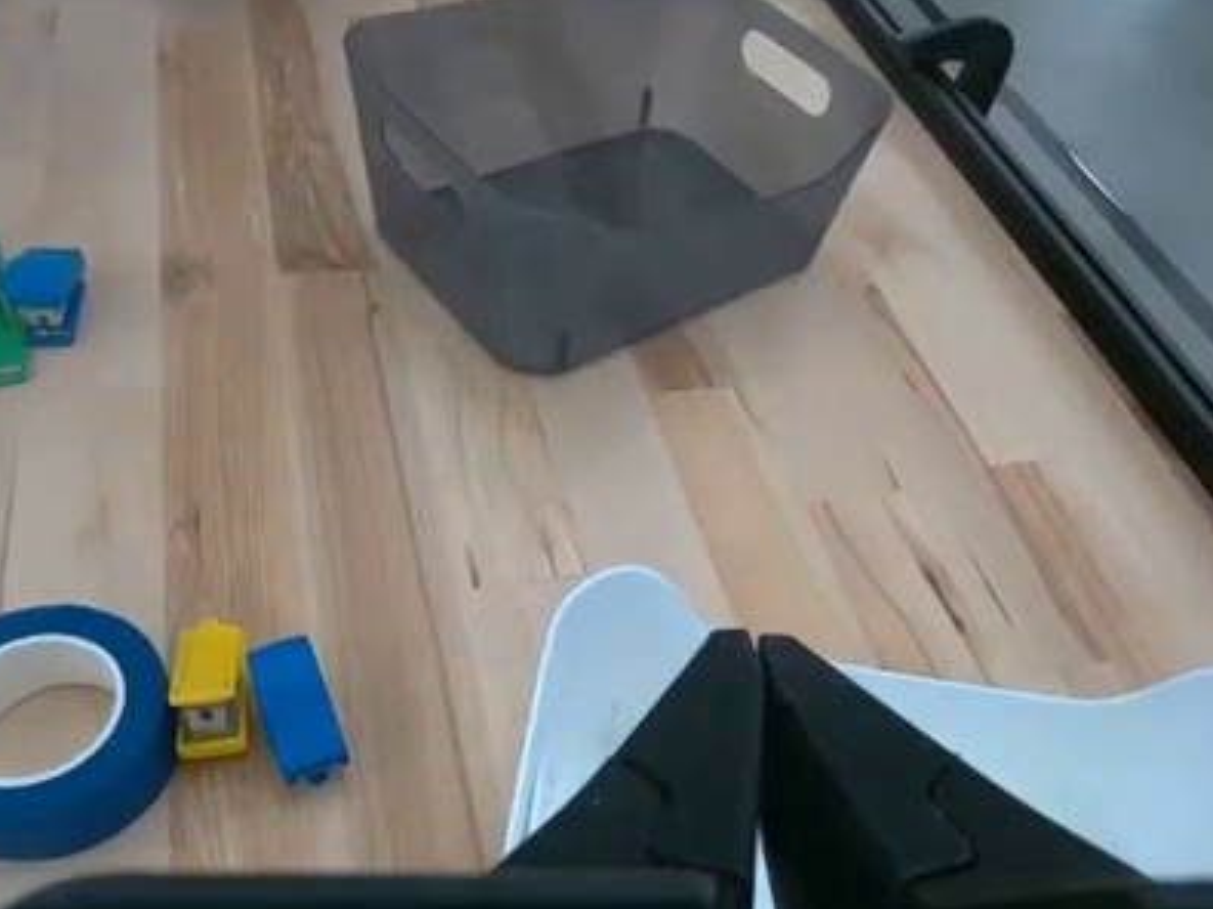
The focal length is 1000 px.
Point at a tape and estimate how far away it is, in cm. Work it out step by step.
Pixel: (41, 815)
Edge pixels: (10, 612), (51, 854)
Size in pixels = sqrt((51 - 10)^2 + (854 - 612)^2) = 245 px
True size: about 6.4 cm
Distance = focal length * true size / size in pixels = 1000 * 6.4 / 245 = 26.1 cm
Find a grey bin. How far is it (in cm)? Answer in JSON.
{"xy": [609, 179], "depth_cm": 48.4}
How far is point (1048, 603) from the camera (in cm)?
36.6
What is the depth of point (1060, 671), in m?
0.348
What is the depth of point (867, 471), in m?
0.392
